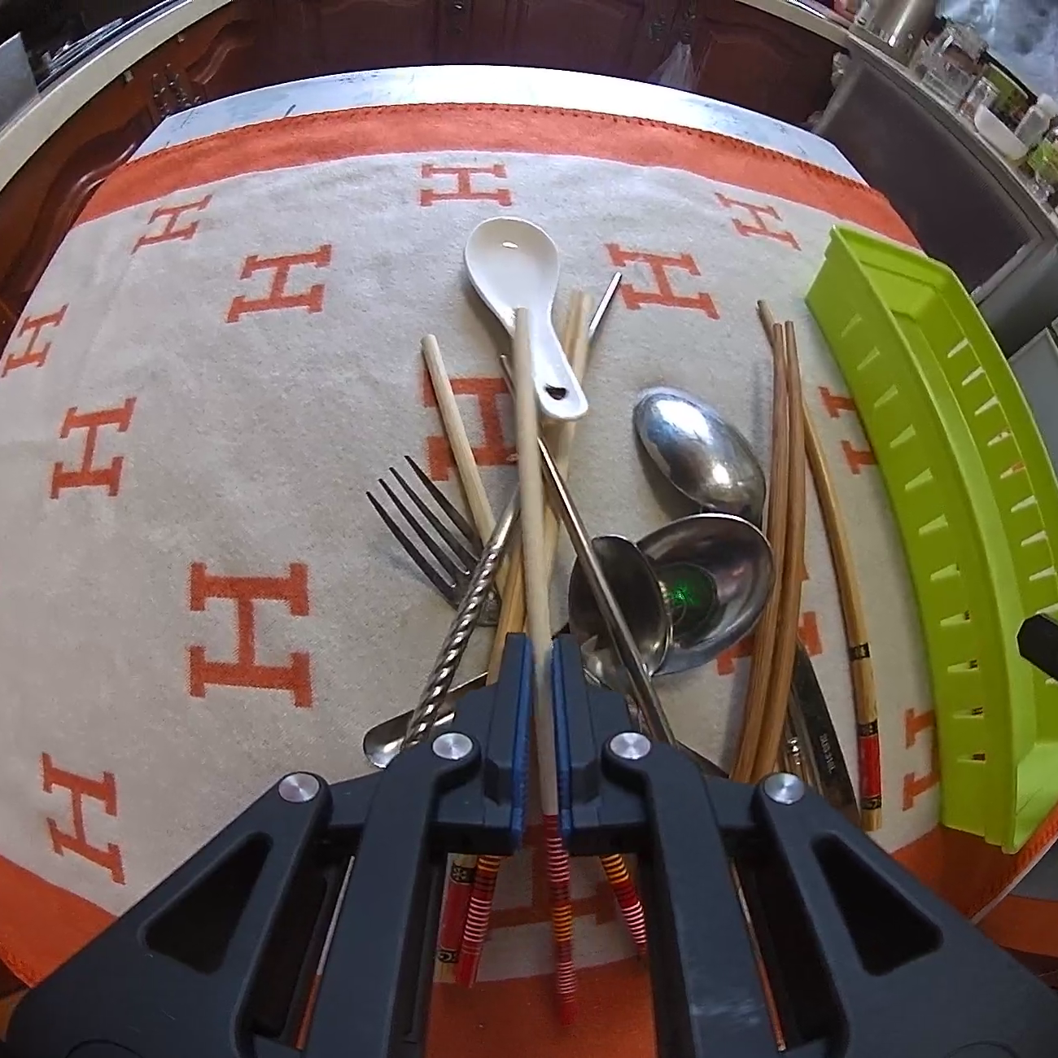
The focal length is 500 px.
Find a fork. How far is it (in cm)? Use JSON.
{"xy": [450, 563], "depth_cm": 15.2}
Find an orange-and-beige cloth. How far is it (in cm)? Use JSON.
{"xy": [183, 611], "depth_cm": 13.3}
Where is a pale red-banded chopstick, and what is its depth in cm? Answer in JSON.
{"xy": [839, 545], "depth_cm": 17.2}
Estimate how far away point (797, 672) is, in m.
0.15
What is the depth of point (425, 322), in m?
0.18
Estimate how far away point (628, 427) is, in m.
0.18
